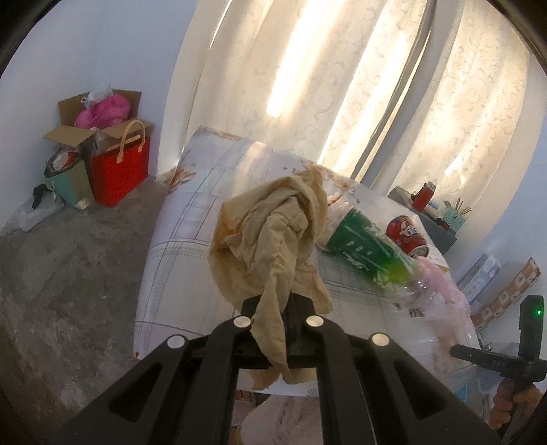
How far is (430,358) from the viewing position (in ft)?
0.60

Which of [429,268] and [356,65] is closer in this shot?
[429,268]

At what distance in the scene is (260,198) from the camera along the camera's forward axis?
4.68 inches

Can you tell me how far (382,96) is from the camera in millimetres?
835

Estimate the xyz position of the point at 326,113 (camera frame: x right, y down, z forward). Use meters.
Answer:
(0.271, -0.589, 0.938)

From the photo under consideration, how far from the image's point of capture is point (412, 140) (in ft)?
2.85

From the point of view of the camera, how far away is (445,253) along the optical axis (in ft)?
3.65

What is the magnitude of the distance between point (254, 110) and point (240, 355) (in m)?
1.14

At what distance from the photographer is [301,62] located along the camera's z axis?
793 millimetres

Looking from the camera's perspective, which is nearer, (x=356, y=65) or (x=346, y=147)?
(x=356, y=65)

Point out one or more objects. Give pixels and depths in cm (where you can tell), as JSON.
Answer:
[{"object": "cardboard box", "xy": [99, 116]}, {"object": "red bag", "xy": [120, 171], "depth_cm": 72.8}, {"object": "teal bag", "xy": [70, 178]}, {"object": "crumpled beige cloth", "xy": [270, 240], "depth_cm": 10.4}]

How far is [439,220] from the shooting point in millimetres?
986

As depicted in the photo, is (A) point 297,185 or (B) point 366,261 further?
(B) point 366,261

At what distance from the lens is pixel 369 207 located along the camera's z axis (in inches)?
18.73

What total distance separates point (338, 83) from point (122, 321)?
1.32 metres

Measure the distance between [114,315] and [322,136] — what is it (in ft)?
3.93

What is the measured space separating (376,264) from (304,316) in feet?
0.67

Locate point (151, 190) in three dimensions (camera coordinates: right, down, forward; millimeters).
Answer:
(-628, -198, 942)
